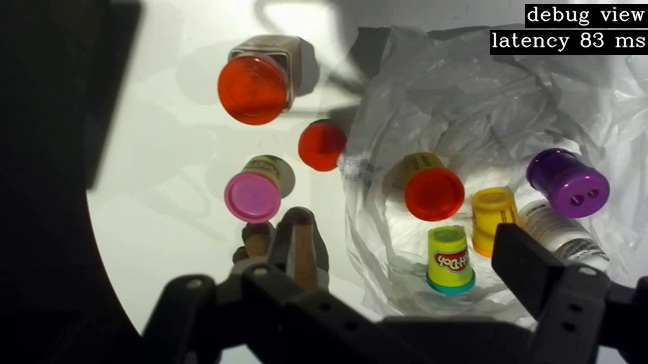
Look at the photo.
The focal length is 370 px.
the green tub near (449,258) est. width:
1.6 inches
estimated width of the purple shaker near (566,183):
1.7 inches
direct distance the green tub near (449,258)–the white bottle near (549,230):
3.6 inches
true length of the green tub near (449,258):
2.8 inches
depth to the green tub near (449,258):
14.5 inches
